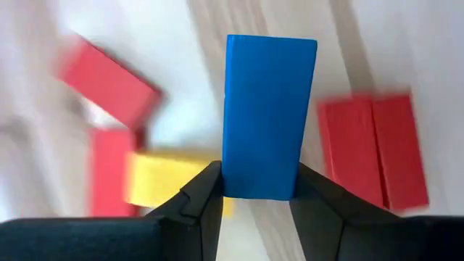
wondering how long the blue block at 270,61 is
Tell me briefly.
Answer:
Around 5.7 cm, longest side.
